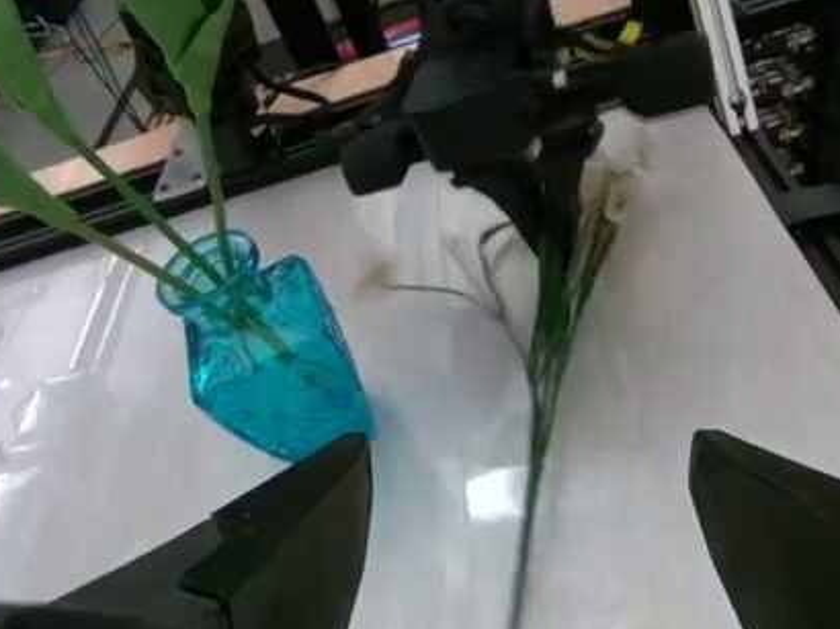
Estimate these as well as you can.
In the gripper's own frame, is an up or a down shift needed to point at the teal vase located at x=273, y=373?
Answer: Down.
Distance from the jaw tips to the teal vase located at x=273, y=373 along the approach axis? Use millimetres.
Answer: 173 mm.
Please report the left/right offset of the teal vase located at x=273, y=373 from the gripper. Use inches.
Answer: 3.8 in to the left.
